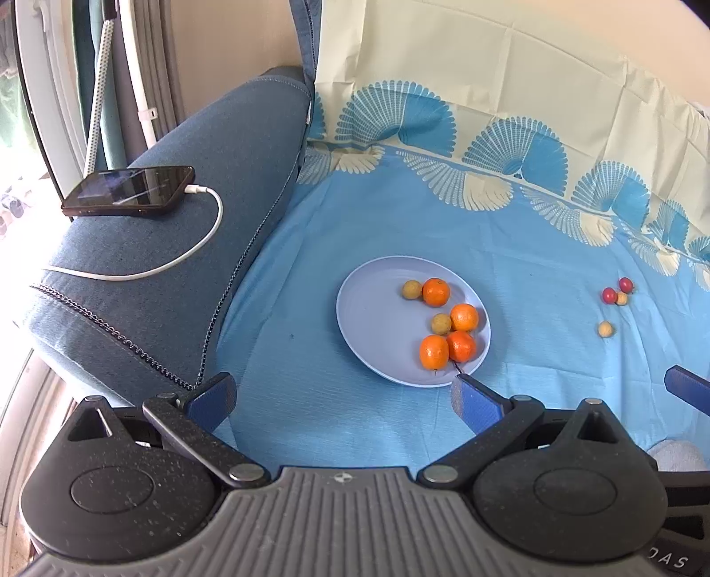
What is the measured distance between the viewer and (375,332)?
1.263 feet

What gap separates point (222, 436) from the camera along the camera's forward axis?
0.286 metres

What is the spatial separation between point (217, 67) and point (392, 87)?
539 mm

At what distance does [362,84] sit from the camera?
0.554 metres

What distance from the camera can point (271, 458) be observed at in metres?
0.288

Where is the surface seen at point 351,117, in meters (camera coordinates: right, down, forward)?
(0.009, -0.359, 0.591)

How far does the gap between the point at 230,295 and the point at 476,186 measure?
0.510 m

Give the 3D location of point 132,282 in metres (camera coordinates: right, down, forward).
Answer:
(-0.176, -0.012, 0.230)

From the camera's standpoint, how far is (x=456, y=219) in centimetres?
54.3

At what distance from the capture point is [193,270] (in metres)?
0.286

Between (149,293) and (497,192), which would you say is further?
(497,192)

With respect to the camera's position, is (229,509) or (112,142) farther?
(112,142)

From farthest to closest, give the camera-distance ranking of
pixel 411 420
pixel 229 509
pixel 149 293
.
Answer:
pixel 411 420 → pixel 149 293 → pixel 229 509

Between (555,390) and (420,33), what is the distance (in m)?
0.659

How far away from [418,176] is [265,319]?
40.4 cm

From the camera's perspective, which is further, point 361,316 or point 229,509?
point 361,316

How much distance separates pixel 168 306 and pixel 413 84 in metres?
0.595

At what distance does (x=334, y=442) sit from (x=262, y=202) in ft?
1.064

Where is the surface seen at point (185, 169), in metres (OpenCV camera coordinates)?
(-0.167, -0.132, 0.296)

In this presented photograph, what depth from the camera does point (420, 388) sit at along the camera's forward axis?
13.66 inches

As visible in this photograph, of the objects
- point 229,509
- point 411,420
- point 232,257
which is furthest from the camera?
point 232,257

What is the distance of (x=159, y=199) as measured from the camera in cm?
26.3

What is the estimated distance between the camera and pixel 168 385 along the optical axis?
0.241m
